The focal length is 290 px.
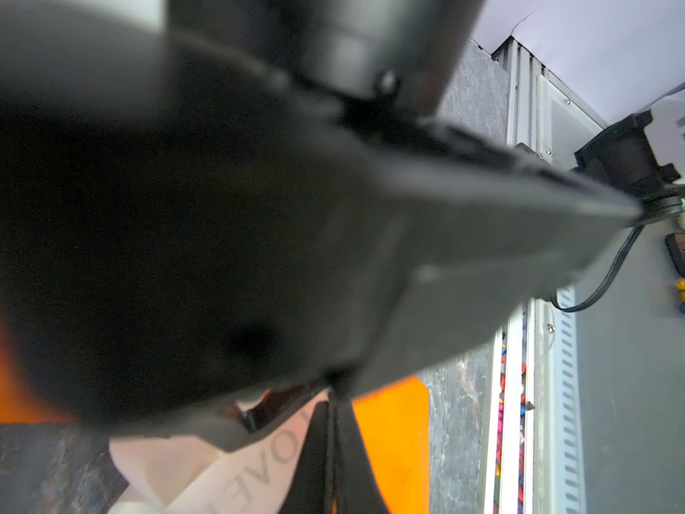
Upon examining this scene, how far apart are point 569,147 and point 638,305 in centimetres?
24.1

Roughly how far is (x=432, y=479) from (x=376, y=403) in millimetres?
116

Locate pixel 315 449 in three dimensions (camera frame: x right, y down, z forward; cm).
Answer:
(-0.7, 4.4, 7.1)

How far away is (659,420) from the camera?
39.4cm

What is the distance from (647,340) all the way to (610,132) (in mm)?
320

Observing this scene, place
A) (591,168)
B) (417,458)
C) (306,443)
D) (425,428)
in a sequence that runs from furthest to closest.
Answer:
(591,168)
(425,428)
(417,458)
(306,443)

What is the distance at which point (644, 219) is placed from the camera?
10.94 inches

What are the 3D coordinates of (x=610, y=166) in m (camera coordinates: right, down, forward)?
(0.247, -0.079, 0.280)

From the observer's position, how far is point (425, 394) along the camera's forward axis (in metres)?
0.224

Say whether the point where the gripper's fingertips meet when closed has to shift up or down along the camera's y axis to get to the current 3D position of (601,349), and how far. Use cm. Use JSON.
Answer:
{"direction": "down", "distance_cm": 5.7}

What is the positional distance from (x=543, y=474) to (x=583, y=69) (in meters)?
0.595

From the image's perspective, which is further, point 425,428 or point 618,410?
point 618,410

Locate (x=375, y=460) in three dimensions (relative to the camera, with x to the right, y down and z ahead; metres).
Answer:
(0.016, 0.097, 0.150)

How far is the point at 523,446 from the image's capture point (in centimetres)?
29.0

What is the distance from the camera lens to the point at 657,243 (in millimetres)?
524

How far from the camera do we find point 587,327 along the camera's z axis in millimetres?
377

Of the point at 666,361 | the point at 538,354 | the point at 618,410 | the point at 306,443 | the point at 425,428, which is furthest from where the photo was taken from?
the point at 666,361

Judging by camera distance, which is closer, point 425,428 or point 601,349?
point 425,428

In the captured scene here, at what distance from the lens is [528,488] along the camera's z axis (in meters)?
0.277

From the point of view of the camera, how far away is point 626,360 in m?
0.396

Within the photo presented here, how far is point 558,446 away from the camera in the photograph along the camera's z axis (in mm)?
304

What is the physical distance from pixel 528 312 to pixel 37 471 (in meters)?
0.420

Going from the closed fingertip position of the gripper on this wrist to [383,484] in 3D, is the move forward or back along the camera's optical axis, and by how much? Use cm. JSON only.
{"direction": "forward", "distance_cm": 5.2}

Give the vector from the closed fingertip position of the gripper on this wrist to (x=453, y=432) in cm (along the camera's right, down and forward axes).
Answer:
(9.9, 9.0, 15.9)

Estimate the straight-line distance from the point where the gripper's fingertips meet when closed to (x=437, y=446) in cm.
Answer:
19.5

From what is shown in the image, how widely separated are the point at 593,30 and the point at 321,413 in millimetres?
674

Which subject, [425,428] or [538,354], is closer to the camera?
[425,428]
